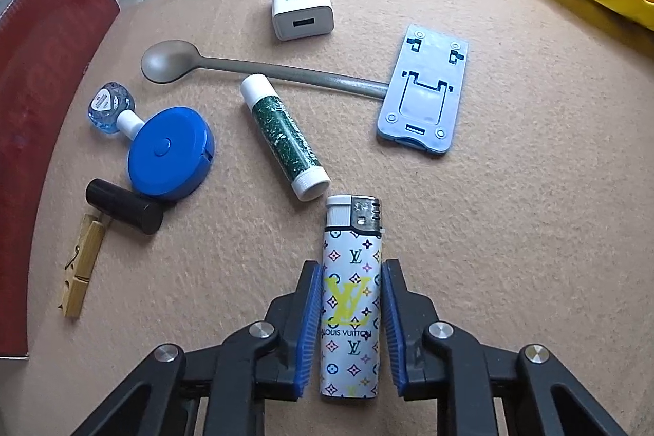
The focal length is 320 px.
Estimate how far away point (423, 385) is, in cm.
6.2
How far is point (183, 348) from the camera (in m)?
0.12
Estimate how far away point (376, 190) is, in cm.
14.2
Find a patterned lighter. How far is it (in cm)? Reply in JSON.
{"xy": [350, 324], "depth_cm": 11.0}
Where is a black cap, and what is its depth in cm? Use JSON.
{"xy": [124, 205], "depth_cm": 12.7}
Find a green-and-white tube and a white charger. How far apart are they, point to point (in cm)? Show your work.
Green-and-white tube: pixel (293, 152), depth ≈ 13.2 cm
White charger: pixel (301, 4), depth ≈ 15.7 cm
Difference in the image plane ≈ 8.9 cm
Depth difference = 15.7 - 13.2 = 2.5 cm
Straight-line distance = sqrt(difference in the image plane^2 + depth difference^2) = sqrt(8.9^2 + 2.5^2) = 9.2 cm
